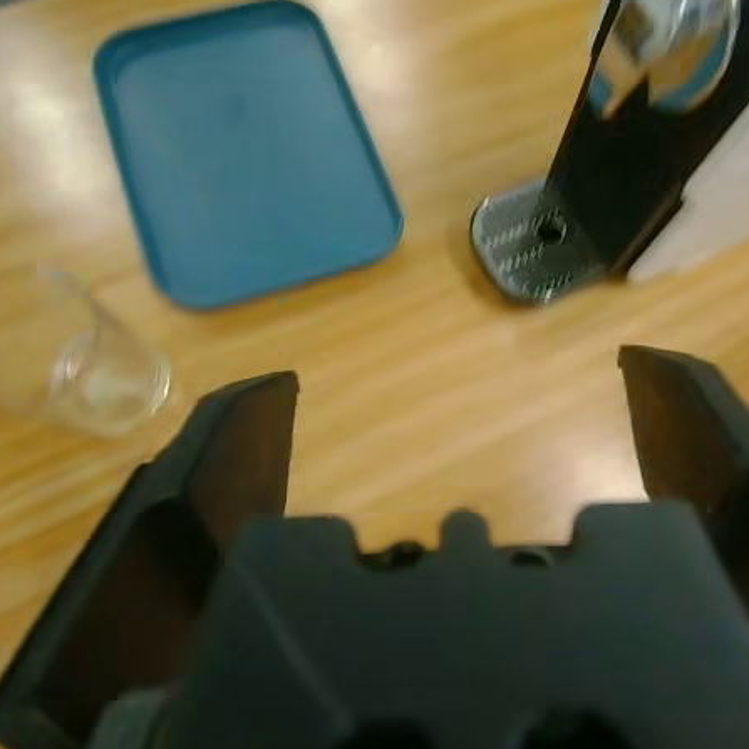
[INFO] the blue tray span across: 17 cm
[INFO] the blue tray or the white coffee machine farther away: The blue tray
